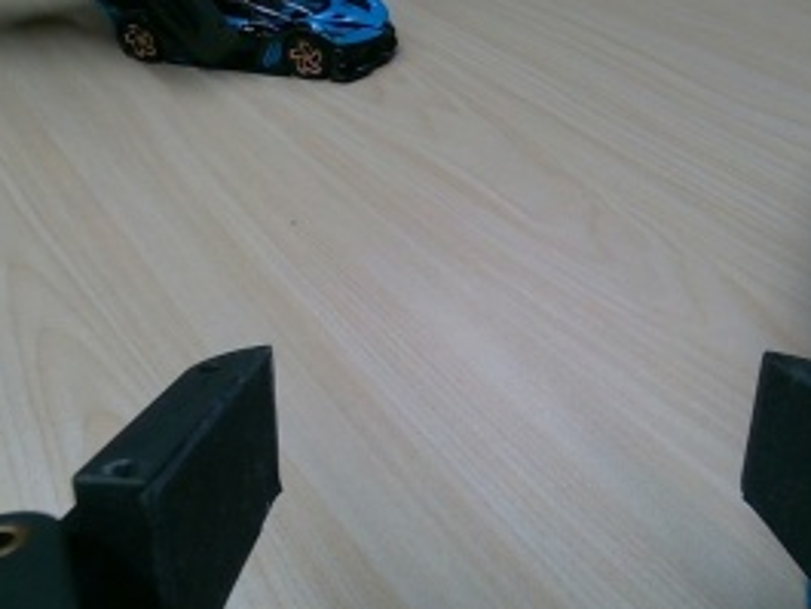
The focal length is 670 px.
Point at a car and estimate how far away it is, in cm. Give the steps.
Position in the image: (301, 22)
Opposite edges: (100, 5), (396, 34)
Apparent size = √((396 − 100)² + (34 − 5)²) = 297 px
True size ≈ 14.9 cm
Depth = focal length × true size ÷ apparent size = 670 × 14.9 ÷ 297 = 33.6 cm
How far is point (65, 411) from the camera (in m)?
0.189
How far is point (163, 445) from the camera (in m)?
0.069
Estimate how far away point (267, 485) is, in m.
0.094
